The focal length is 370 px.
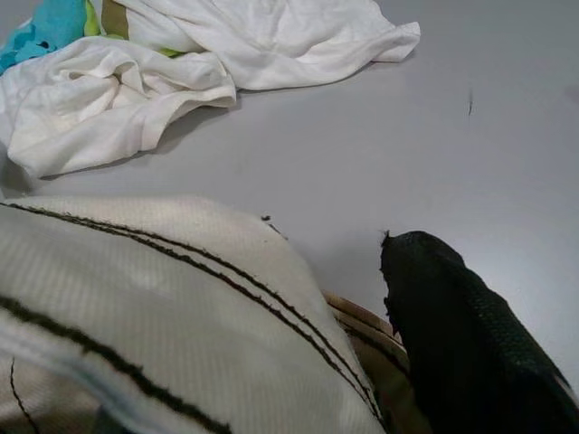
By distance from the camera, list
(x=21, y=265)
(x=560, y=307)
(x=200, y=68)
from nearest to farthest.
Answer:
(x=21, y=265) < (x=560, y=307) < (x=200, y=68)

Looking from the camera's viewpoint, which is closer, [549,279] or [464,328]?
[464,328]

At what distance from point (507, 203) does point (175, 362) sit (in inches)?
8.44

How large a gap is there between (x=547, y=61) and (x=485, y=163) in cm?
15.5

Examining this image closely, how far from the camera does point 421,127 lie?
0.248 m

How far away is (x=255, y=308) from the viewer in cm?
7.4

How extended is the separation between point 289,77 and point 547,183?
186 mm

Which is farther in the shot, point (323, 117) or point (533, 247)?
point (323, 117)

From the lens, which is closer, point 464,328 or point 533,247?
point 464,328

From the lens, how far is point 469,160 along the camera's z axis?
231 mm

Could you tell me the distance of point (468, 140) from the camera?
0.242m

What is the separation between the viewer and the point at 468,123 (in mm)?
252

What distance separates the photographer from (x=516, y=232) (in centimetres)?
20.1

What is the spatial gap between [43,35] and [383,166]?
0.871 feet

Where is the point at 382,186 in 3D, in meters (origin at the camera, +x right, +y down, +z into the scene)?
(0.058, -0.017, 0.215)

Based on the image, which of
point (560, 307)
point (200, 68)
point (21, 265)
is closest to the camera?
point (21, 265)

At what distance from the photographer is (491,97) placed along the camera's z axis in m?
0.271

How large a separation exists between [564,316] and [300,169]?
15.5 centimetres

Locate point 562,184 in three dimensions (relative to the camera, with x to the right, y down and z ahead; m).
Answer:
(0.173, -0.020, 0.223)

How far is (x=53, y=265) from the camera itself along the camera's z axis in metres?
0.066

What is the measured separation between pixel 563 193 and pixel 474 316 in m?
0.208

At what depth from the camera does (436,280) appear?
0.075 m

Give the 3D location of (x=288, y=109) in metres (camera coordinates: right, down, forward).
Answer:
(0.003, -0.075, 0.257)
